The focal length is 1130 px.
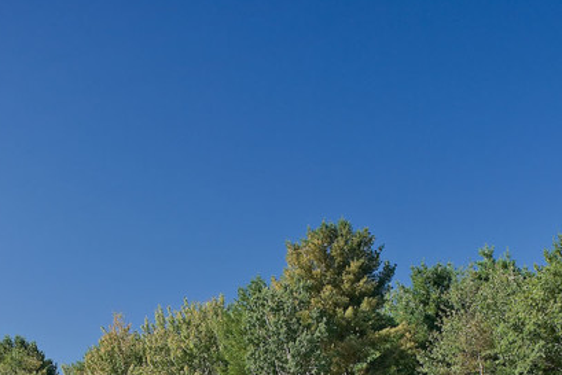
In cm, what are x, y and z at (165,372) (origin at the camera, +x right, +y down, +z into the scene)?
(-544, 875, 5270)

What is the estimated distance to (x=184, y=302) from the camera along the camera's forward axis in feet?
212

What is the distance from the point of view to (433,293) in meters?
60.6

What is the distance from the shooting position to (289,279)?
49006mm

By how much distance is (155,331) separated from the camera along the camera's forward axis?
207ft

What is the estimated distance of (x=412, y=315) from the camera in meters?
59.2

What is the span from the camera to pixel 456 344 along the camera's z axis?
138 ft

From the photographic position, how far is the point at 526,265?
56.7 meters

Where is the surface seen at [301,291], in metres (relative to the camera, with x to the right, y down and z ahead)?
(0.88, 4.43, 47.39)

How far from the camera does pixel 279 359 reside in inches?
1820

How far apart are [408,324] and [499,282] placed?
6.83m

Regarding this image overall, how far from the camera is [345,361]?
47.6 m

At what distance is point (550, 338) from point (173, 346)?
2192cm

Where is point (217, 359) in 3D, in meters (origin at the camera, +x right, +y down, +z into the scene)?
(-3.16, 8.60, 55.93)
